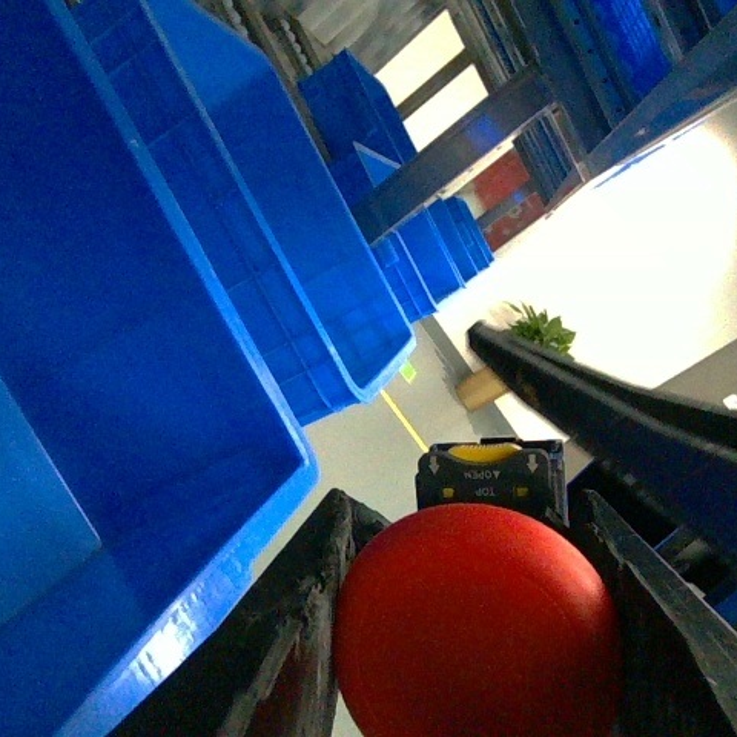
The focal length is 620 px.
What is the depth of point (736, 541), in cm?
11.8
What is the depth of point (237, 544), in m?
0.286
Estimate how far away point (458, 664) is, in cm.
7.4
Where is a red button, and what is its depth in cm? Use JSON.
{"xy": [473, 630], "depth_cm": 7.4}
